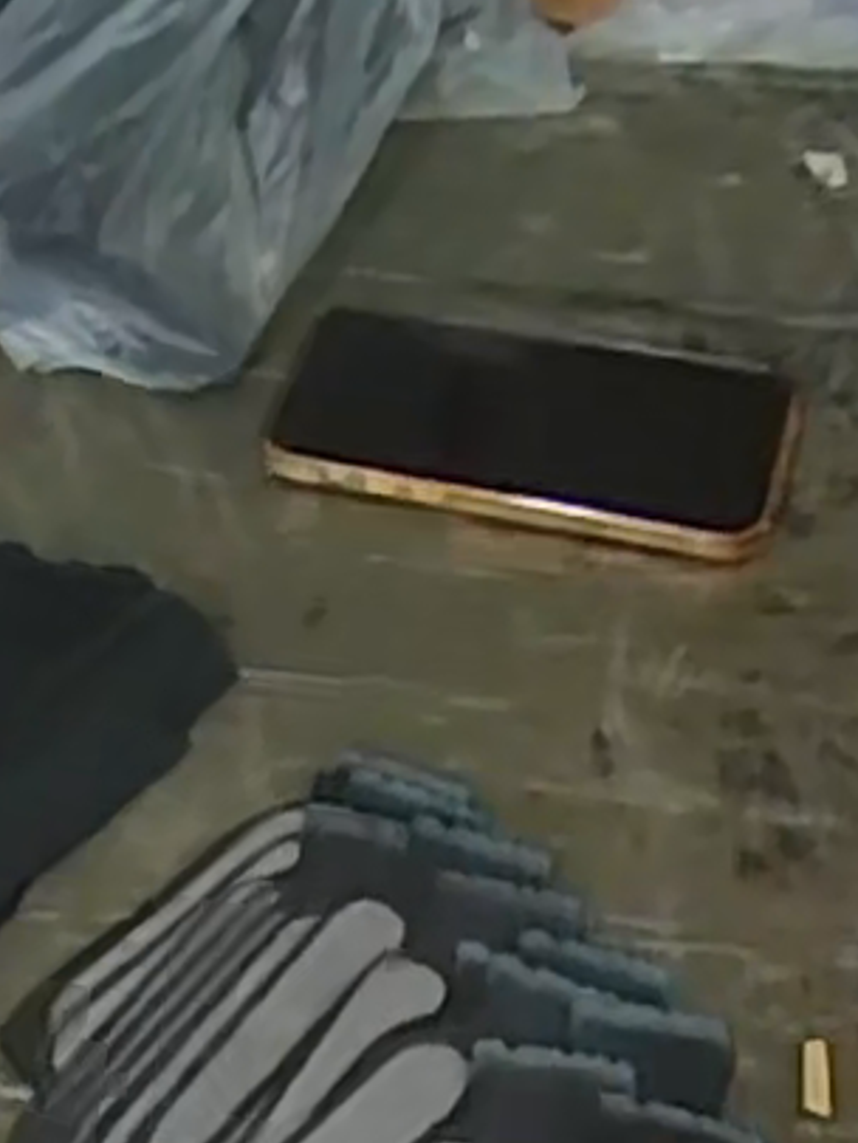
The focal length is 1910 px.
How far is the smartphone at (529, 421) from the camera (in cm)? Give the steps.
Edge pixels: (281, 391), (786, 472)
Physical size across the line of sight ≈ 15.3 cm
Apparent size = √((786 - 281)² + (472 - 391)²) = 511 px
Distance from the camera = focal length × physical size / apparent size = 1910 × 15.3 / 511 = 57.2 cm
